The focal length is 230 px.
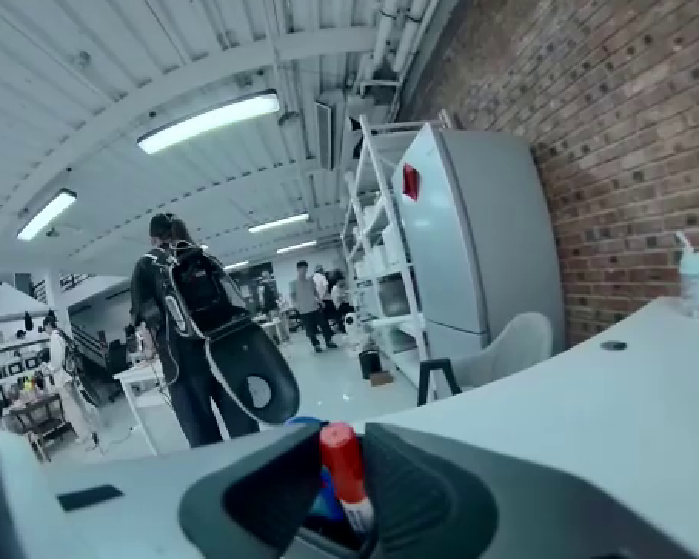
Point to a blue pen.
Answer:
[317,502]

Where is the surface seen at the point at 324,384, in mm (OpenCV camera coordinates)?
(-283, 1165, 2425)

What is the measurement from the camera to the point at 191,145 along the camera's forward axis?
2.156m

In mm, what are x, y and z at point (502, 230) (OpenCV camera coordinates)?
(621, -212, 855)

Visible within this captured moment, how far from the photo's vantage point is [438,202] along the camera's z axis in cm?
92.7

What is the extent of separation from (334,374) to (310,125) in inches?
118.47

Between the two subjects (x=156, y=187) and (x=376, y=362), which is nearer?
(x=376, y=362)

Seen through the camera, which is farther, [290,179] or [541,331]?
[290,179]

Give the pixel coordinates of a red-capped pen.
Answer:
(341, 471)

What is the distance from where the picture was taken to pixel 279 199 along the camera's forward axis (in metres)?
4.059

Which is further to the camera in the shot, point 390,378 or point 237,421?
point 390,378

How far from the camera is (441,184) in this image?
87.2 cm

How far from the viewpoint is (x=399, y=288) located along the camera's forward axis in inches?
83.46

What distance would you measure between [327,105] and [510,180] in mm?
1853

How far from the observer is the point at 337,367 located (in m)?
2.831

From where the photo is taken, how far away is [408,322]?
157.2cm

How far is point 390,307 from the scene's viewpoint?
213.2cm

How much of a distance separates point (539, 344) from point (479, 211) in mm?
574

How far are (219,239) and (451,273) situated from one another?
14.129ft
